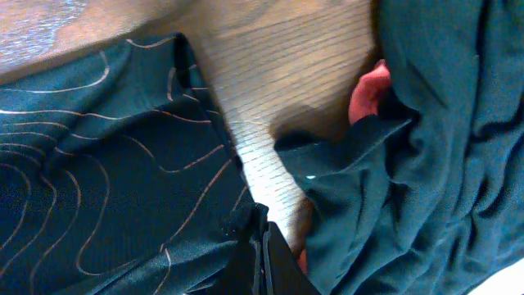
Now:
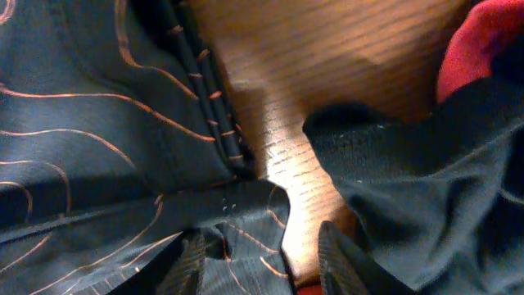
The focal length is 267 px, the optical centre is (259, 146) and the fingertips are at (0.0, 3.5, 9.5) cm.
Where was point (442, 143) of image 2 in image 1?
[349, 151]
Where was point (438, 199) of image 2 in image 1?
[354, 184]
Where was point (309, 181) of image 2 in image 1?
[280, 181]
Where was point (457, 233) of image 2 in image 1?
[368, 206]
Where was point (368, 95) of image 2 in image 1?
[311, 126]
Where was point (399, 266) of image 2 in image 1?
[338, 232]
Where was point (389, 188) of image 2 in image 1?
[327, 181]
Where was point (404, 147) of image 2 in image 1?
[329, 155]
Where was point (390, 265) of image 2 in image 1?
[334, 231]
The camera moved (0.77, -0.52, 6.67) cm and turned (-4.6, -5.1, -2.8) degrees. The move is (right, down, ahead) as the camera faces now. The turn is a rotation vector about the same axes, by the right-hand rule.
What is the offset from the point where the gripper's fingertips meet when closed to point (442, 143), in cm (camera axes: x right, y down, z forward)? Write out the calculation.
Same point in image 1: (349, 151)
Lens distortion: small
Corrected for the turn = (349, 151) rotated by (4.6, 5.1, 2.8) degrees = (377, 134)
Disparity in x = 377 - 442 = -65 px
Pixels from centre = 377 - 259 = 118 px
Depth = (focal length * move right - pixels from centre * move ahead) / disparity = (267 * 0.77 - 118 * 6.67) / (-65) = (205.59 - 787.06) / (-65) = -581.47 / (-65) = 8.9 cm
Right of the camera = (x - centre x) * depth / focal length = (442 - 259) * 8.9 / 267 = 6.1 cm
Down from the camera = (y - centre y) * depth / focal length = (143 - 146) * 8.9 / 267 = -0.1 cm
Offset = (right, down, depth) - fingertips = (6.1, -0.1, 8.9) - (0.0, 3.5, 9.5) = (6.1, -3.6, -0.6) cm
Would closing now pinch that exact spot? no
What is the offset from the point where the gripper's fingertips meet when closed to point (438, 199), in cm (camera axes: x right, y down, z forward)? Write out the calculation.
Same point in image 1: (354, 184)
Lens distortion: small
Corrected for the turn = (354, 184) rotated by (4.6, 5.1, 2.8) degrees = (379, 169)
Disparity in x = 379 - 438 = -59 px
Pixels from centre = 379 - 259 = 120 px
Depth = (focal length * move right - pixels from centre * move ahead) / disparity = (267 * 0.77 - 120 * 6.67) / (-59) = (205.59 - 800.4) / (-59) = -594.81 / (-59) = 10.1 cm
Right of the camera = (x - centre x) * depth / focal length = (438 - 259) * 10.1 / 267 = 6.8 cm
Down from the camera = (y - centre y) * depth / focal length = (199 - 146) * 10.1 / 267 = 2.0 cm
Offset = (right, down, depth) - fingertips = (6.8, 2.0, 10.1) - (0.0, 3.5, 9.5) = (6.8, -1.5, 0.6) cm
Would closing now pinch that exact spot? no
